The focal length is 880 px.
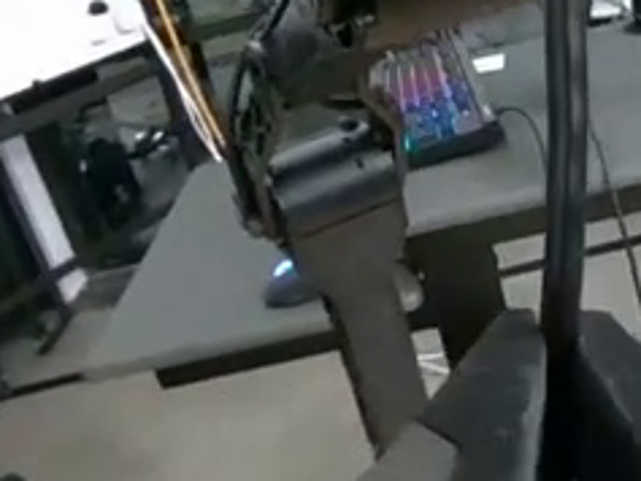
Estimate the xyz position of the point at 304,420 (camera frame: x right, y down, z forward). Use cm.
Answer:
(-3.2, 47.0, 235.9)

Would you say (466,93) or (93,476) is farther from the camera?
(93,476)

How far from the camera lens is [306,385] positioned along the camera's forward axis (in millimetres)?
2521

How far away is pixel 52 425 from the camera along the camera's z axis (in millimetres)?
2733

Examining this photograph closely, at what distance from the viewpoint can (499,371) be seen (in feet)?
0.278

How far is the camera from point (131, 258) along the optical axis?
135.95 inches

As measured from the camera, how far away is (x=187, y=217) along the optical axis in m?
1.291

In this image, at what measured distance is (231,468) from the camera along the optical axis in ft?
7.432

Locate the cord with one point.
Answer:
(561, 31)

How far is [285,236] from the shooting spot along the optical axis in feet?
1.532

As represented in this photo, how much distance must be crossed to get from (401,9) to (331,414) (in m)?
2.175

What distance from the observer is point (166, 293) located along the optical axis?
1068 millimetres

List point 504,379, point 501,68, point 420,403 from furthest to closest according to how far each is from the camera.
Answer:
point 501,68
point 420,403
point 504,379

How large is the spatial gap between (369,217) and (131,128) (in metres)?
3.221

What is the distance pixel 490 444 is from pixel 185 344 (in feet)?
2.913

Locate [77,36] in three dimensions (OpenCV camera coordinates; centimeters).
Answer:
(-76.7, -66.1, 295.1)

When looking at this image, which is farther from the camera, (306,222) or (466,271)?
(466,271)

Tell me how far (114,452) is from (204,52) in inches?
60.92
